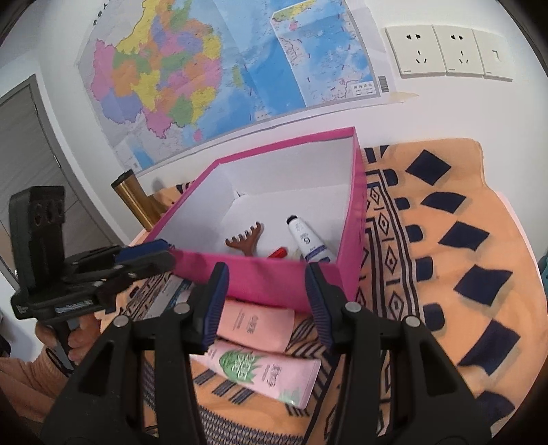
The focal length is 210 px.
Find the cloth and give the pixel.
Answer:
(445, 274)

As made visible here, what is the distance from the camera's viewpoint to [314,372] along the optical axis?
152 millimetres

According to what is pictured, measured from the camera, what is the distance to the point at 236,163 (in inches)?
16.49

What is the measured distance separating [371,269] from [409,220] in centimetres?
9.8

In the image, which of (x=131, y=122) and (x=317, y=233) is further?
(x=131, y=122)

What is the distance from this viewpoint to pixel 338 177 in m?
0.349

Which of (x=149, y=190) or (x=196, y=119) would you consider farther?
(x=149, y=190)

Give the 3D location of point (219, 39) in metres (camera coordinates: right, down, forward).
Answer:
(-0.087, -0.332, 0.289)

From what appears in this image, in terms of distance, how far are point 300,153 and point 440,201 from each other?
24.9cm

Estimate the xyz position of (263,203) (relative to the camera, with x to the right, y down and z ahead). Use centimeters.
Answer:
(-0.3, -2.4, 42.1)

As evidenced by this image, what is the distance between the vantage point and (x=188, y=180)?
0.601 m

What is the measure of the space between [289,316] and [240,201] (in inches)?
11.71

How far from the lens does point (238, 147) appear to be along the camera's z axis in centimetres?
45.1

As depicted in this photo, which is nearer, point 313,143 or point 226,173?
point 313,143

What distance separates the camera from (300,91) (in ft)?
1.039

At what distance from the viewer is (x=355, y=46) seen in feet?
0.735

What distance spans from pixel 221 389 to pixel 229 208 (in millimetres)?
359

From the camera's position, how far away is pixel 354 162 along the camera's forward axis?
0.204 meters
